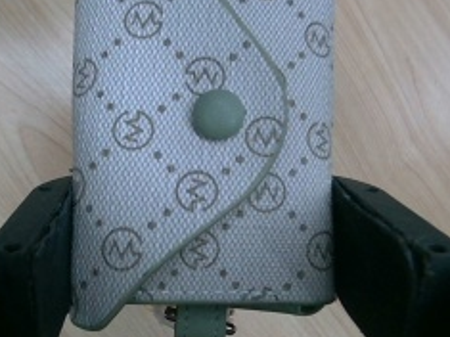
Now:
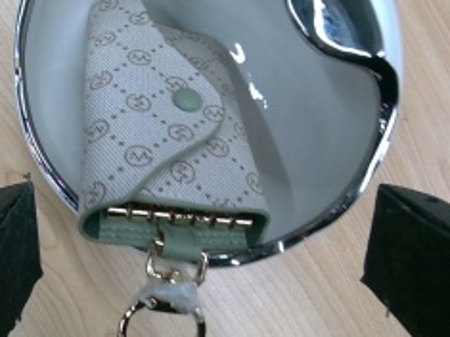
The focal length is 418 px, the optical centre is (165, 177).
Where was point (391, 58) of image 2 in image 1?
out of view
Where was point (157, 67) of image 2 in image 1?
moved
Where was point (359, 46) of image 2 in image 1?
out of view
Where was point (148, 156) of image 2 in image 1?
moved
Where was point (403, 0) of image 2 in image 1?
out of view
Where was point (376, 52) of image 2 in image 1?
out of view
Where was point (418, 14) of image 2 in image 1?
out of view
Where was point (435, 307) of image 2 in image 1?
on the gripper
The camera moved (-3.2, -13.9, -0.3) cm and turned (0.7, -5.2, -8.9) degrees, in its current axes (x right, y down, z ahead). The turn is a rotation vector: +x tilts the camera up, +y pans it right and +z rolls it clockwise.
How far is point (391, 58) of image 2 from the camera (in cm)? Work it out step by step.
Match in image 1: out of view, so can't triangulate
Estimated depth ≈ 11.5 cm
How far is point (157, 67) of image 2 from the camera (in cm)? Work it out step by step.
Match in image 1: it moved, so can't triangulate
Estimated depth ≈ 15.2 cm
